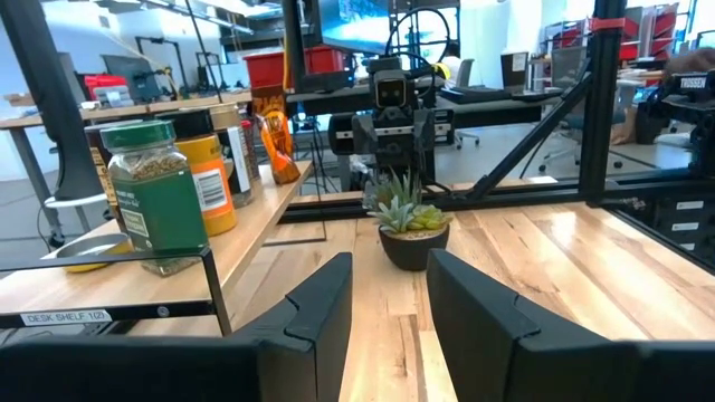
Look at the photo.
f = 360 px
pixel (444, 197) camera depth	74.1 centimetres
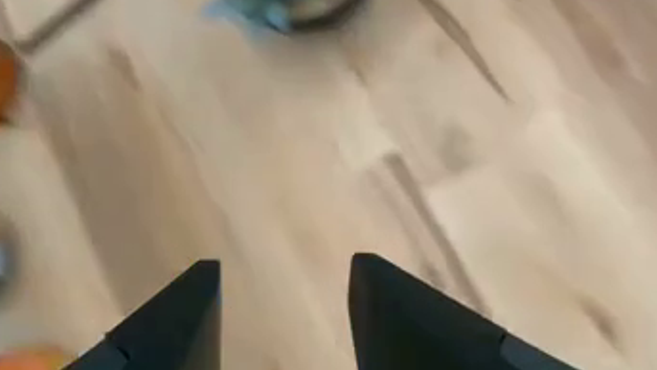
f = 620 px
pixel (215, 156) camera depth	43.1 centimetres
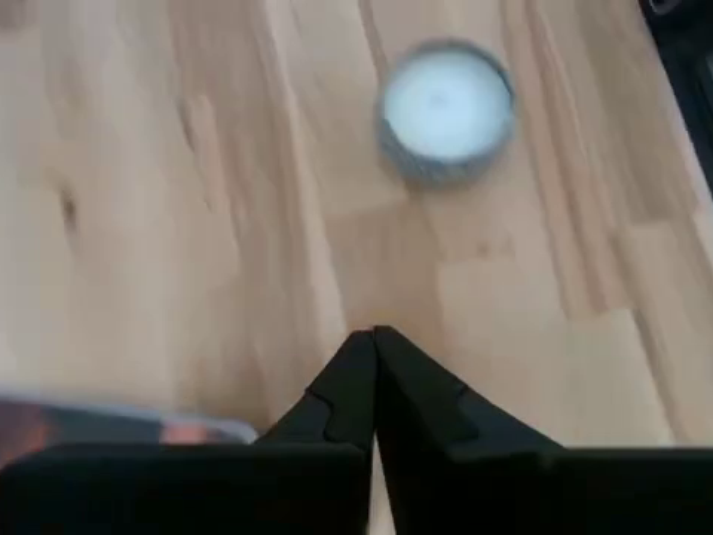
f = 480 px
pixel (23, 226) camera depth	24.1 centimetres
